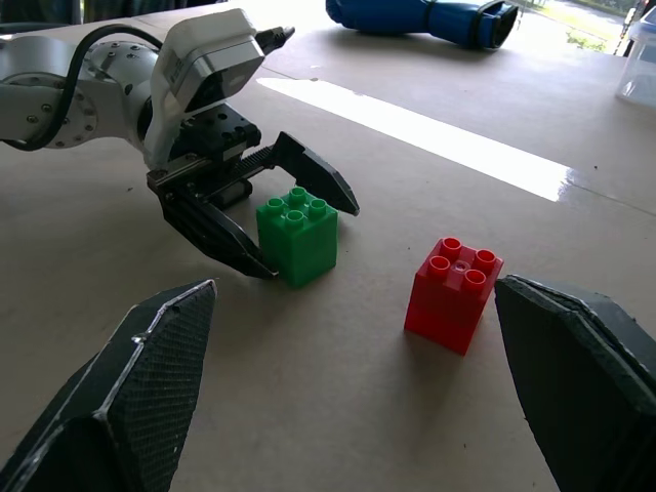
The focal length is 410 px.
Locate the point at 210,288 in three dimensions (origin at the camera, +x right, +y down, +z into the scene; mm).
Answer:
(-27, 11, 99)

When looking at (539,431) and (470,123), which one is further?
(470,123)

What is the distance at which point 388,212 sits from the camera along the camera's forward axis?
27.2 cm

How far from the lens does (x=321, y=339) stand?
196 mm

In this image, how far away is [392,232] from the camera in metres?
0.257

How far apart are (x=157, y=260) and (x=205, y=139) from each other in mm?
75

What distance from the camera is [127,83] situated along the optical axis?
0.252 m

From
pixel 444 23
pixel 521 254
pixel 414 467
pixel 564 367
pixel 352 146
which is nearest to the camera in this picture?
pixel 564 367

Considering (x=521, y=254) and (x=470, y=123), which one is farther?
(x=470, y=123)

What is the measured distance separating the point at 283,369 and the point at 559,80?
0.474m

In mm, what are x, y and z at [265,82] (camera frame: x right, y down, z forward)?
(-60, -180, 452)

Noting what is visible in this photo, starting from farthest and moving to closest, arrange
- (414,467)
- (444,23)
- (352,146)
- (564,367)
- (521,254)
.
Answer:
(444,23) > (352,146) > (521,254) > (414,467) > (564,367)

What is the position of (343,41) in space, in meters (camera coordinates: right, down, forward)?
(0.033, -0.288, 0.575)

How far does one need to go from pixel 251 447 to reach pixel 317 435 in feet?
0.085

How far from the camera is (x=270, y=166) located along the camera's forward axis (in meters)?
0.276

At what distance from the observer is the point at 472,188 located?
11.62 inches

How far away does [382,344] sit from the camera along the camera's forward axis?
0.194 m

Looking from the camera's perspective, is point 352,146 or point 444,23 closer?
point 352,146

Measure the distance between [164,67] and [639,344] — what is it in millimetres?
216

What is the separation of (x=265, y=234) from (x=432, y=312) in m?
0.092

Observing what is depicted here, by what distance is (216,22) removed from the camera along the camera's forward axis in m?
0.192

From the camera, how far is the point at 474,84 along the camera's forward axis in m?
0.450

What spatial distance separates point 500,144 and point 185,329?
33.7cm
